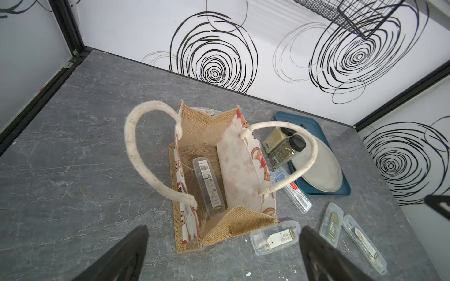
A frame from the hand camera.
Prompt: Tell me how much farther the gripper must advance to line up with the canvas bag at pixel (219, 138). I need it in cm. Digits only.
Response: 28.7

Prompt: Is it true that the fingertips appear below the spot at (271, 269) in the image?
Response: no

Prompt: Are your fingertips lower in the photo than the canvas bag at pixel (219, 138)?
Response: yes

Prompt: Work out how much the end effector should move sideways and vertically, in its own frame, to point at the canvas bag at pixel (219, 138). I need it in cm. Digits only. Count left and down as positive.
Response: (1.0, 7.9)

